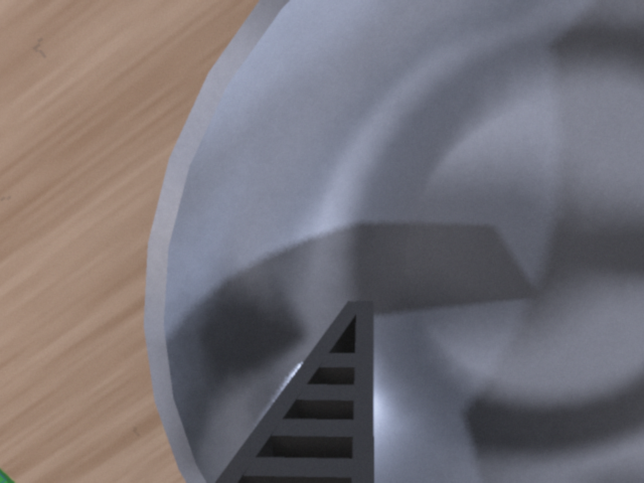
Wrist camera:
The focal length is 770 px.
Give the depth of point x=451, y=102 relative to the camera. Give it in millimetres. Somewhere near 145 mm.
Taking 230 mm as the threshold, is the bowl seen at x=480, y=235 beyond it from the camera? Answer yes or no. No
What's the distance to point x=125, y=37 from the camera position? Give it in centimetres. It's roughly 14.3 cm from the lens.
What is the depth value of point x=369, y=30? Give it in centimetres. It's roughly 12.6 cm from the lens.
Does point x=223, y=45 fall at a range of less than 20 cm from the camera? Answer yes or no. Yes
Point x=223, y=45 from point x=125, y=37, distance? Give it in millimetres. Around 18 mm.
